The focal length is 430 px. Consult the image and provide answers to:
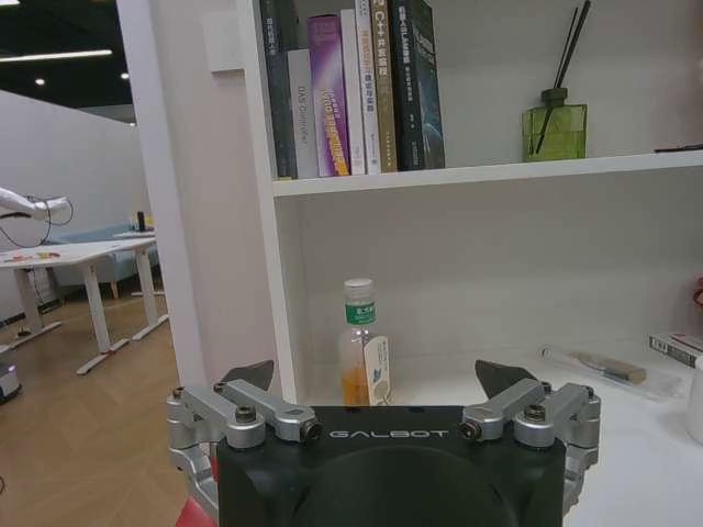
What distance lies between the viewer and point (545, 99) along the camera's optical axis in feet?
2.308

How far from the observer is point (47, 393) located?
8.305 ft

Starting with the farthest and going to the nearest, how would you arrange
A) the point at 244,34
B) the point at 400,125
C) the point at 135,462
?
the point at 135,462
the point at 400,125
the point at 244,34

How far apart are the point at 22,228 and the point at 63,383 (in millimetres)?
1867

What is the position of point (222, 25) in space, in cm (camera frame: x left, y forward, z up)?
(21.5, 70.3, 40.1)

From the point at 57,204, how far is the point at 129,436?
1354mm

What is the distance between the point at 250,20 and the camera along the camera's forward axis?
48.4 cm

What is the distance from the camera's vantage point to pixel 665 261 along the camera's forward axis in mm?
792

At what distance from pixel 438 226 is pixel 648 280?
0.408 metres

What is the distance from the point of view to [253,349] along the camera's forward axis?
2.700 ft

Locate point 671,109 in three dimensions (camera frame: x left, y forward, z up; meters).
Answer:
(-0.545, 0.735, 0.276)

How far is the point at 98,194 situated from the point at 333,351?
202.24 inches

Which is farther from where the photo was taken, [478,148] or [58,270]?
[58,270]

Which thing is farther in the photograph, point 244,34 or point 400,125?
point 400,125

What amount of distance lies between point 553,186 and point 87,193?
529.9 cm

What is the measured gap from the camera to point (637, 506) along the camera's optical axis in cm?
41.5

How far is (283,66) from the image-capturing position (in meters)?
0.558

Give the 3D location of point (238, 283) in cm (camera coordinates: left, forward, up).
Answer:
(21.1, 79.7, -2.5)

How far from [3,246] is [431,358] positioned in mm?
4334

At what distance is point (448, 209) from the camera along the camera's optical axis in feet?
2.522

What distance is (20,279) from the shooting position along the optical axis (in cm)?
342.6

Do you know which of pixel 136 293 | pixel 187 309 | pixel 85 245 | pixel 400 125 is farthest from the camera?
pixel 136 293

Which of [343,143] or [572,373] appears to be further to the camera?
[572,373]
